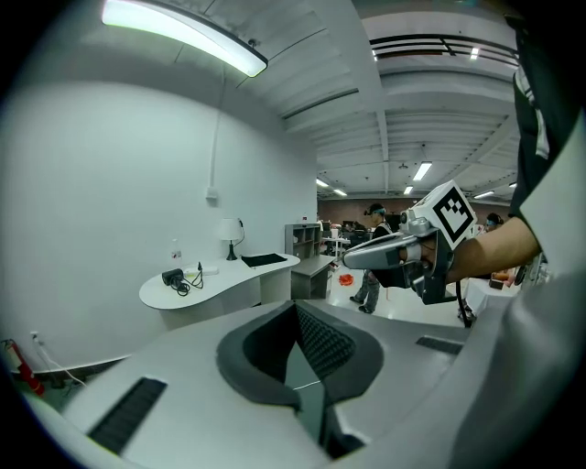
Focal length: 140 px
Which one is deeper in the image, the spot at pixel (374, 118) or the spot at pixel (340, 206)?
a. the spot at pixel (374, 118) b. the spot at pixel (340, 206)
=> b
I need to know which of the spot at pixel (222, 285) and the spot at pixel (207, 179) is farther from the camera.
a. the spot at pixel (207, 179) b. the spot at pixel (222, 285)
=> a
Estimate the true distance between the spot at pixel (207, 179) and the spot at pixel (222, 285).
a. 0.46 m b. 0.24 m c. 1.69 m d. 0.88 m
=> d
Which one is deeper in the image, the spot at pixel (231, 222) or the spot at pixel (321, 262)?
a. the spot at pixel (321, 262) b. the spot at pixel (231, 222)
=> a
